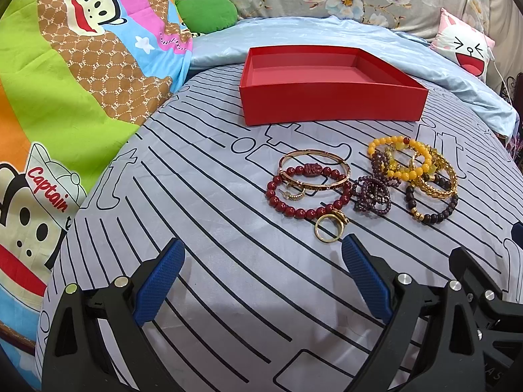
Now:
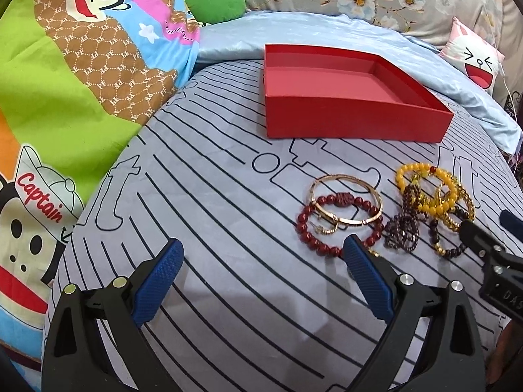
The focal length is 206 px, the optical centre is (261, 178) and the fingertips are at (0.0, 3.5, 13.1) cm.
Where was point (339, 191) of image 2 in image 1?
[307, 162]
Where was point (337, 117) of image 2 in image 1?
[308, 101]
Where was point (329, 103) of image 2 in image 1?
[299, 89]
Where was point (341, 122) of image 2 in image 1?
[314, 106]
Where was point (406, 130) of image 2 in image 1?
[380, 109]
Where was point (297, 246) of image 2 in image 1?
[266, 210]
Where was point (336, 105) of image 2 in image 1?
[305, 91]
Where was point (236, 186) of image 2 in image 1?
[216, 165]
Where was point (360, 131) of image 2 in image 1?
[333, 113]
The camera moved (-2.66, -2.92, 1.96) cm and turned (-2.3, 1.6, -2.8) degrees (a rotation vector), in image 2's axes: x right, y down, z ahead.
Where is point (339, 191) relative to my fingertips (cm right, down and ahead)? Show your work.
Match in image 1: (307, 162)
Lens distortion: too large to triangulate
Depth by eye ≈ 16.5 cm
Right of the camera ≈ 6.6 cm
Down from the camera ≈ 1.0 cm
From the fingertips = (right, down, depth) - fingertips = (6.6, 1.0, 16.5) - (0.0, 3.5, 13.1) = (6.6, -2.5, 3.4) cm
Between the fingers? no
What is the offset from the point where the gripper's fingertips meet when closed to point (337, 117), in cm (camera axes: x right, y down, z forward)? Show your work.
Match in image 1: (308, 101)
Lens distortion: too large to triangulate
Depth by eye ≈ 18.8 cm
Right of the camera ≈ 7.6 cm
Down from the camera ≈ -6.1 cm
From the fingertips = (right, down, depth) - fingertips = (7.6, -6.1, 18.8) - (0.0, 3.5, 13.1) = (7.6, -9.6, 5.7) cm
Between the fingers? no
